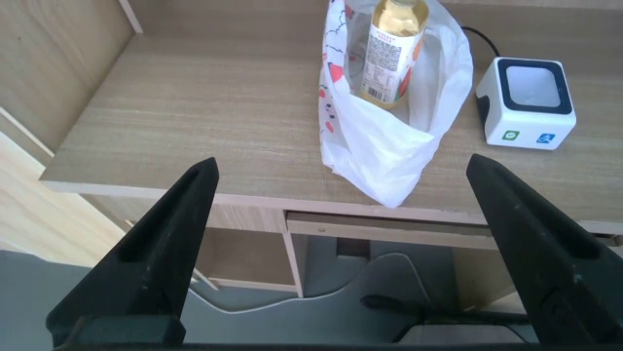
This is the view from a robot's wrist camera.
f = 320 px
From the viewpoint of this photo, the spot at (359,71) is 506 millimetres away.
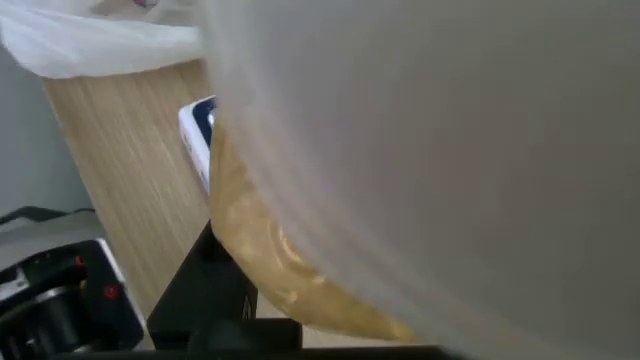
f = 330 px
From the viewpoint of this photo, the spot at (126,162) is 330 millimetres away.
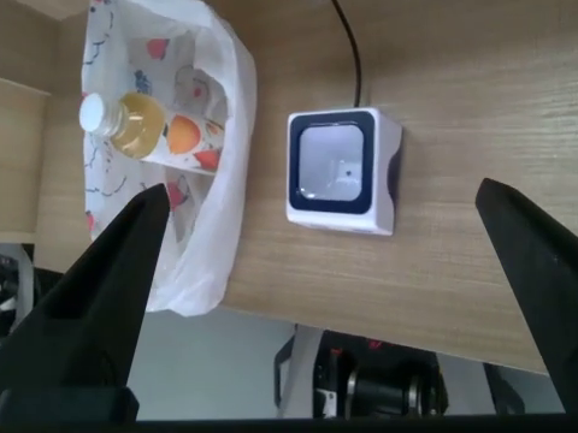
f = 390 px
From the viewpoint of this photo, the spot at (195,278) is 423 millimetres away.
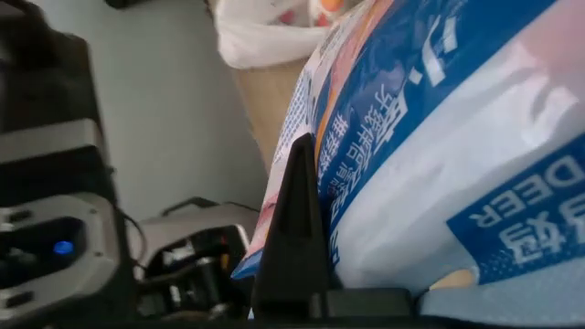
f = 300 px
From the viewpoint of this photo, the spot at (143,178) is 1281 millimetres away.
